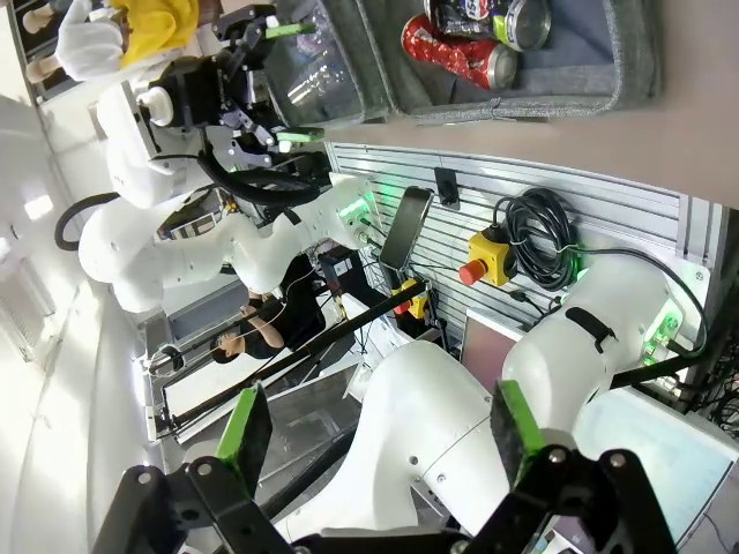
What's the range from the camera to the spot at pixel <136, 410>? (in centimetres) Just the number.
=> 357.2
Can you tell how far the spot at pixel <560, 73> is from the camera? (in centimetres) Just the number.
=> 31.5
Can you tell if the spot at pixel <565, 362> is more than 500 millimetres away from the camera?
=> No.
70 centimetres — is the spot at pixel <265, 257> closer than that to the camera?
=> No.
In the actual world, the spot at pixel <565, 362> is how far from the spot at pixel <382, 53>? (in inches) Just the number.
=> 15.1
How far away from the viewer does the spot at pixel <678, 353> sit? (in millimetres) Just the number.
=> 435
